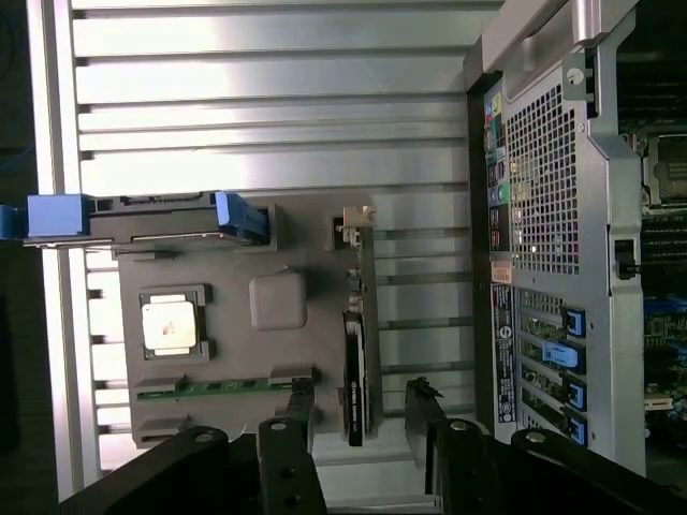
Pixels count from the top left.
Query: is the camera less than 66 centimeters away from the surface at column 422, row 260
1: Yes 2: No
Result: 1
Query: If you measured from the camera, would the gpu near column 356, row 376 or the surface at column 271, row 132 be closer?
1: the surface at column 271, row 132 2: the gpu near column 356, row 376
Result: 2
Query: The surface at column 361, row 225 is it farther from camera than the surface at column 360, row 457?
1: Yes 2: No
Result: 2
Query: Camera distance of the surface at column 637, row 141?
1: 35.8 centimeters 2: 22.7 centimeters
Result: 1
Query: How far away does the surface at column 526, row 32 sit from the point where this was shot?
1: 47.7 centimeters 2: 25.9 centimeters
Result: 2
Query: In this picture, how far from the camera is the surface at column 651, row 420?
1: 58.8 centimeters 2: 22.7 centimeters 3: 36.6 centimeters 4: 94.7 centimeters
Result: 3
